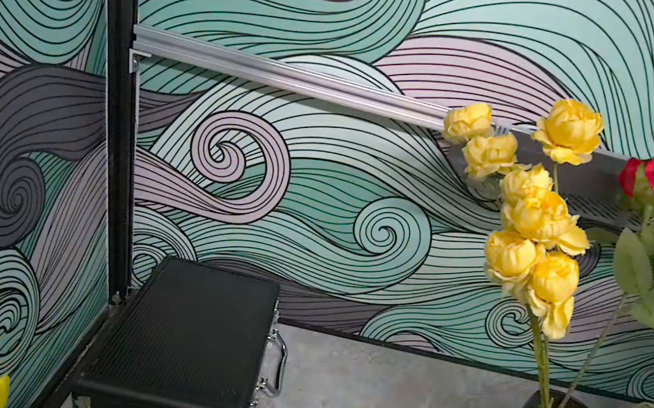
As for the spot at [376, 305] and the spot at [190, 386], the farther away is the spot at [376, 305].
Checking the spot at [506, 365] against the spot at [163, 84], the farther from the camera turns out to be the spot at [506, 365].
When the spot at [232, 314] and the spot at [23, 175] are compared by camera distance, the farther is the spot at [232, 314].
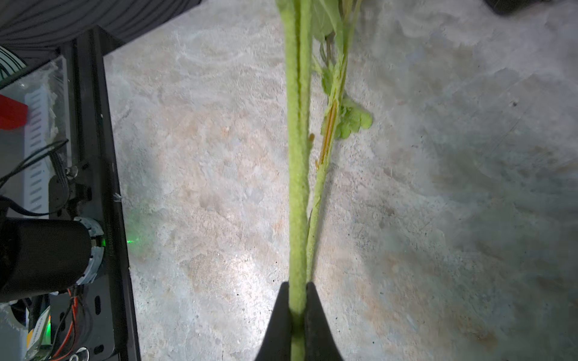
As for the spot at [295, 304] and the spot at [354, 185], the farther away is the spot at [354, 185].
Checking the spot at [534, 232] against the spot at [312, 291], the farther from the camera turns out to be the spot at [534, 232].
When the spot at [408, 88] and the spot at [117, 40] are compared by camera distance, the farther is the spot at [117, 40].
